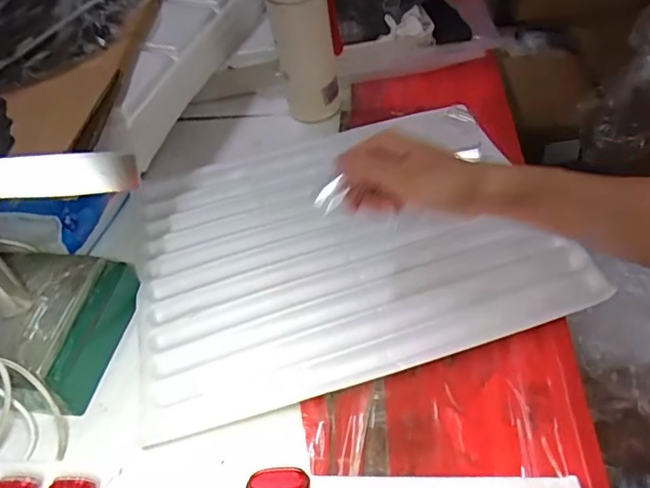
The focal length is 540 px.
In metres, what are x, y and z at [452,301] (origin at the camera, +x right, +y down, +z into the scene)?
(0.108, 0.049, 0.452)

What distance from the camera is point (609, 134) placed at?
0.991 meters

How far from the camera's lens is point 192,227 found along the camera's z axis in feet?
1.838

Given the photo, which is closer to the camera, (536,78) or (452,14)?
(452,14)

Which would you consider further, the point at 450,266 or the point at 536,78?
the point at 536,78

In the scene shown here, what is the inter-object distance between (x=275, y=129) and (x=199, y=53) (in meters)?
0.122

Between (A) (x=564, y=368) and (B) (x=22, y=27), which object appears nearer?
(A) (x=564, y=368)

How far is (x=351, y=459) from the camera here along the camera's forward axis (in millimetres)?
391

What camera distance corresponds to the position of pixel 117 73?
0.525 metres

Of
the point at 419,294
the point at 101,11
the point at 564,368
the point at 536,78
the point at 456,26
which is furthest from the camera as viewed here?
the point at 536,78

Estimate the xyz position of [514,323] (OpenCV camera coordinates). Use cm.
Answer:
(15.4, 6.4, 42.9)

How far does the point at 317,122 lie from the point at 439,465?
0.426 m

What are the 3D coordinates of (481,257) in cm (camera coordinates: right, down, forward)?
(14.0, 1.2, 47.3)

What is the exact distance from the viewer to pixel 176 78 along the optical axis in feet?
1.940

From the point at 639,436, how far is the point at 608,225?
0.547 m

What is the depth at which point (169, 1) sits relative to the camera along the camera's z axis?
0.667 m

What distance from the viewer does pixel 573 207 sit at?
36.7 cm

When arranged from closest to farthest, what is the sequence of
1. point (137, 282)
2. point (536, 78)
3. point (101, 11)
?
point (137, 282), point (101, 11), point (536, 78)

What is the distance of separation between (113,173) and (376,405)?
31.8 centimetres

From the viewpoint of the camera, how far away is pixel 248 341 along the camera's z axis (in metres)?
0.455

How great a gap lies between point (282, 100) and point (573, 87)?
2.686 ft

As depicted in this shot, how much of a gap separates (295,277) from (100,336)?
17.0 centimetres

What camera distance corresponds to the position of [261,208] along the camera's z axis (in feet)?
1.849
